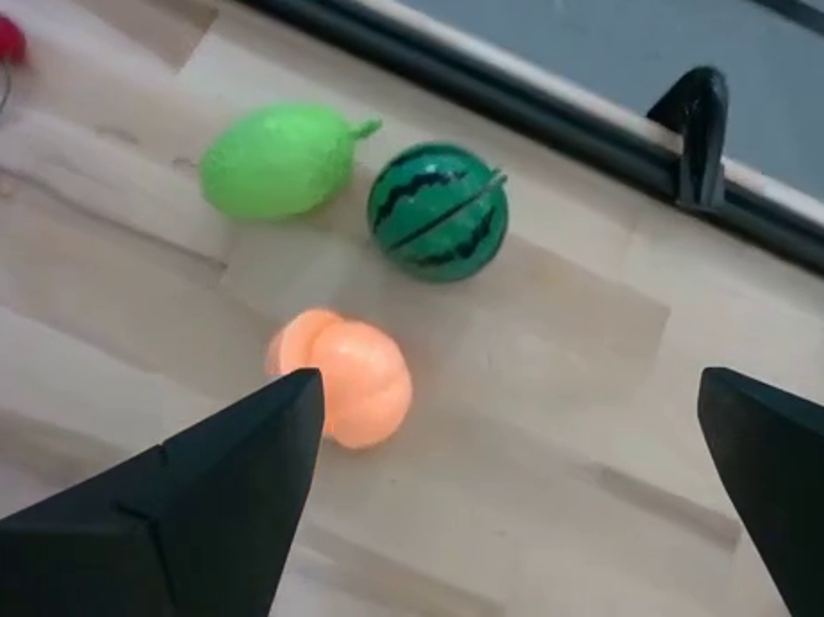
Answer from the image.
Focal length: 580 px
**Question:** Which side of the striped watermelon ball, left or right as the camera sees it, would you poke so that it slides farther from the light green fruit @ (275, 164)?
**Answer:** left

**Question:** Is it untrue that the light green fruit @ (275, 164) is not left of the striped watermelon ball?
**Answer:** yes

